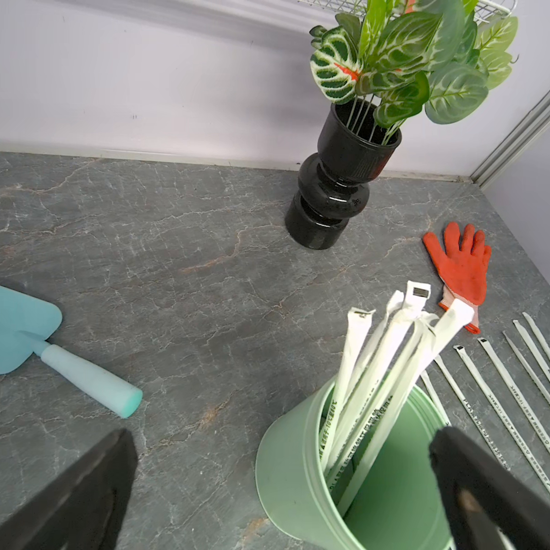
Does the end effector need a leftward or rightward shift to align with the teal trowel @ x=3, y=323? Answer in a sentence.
From the hand's current position, the teal trowel @ x=3, y=323 is to the left.

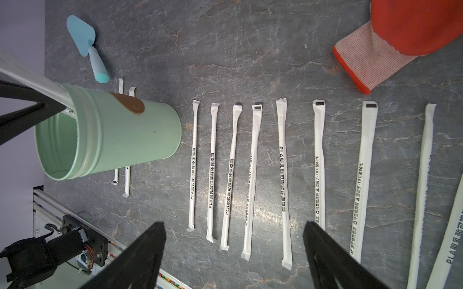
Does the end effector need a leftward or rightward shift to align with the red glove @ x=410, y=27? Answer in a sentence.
From the hand's current position, the red glove @ x=410, y=27 is to the right.

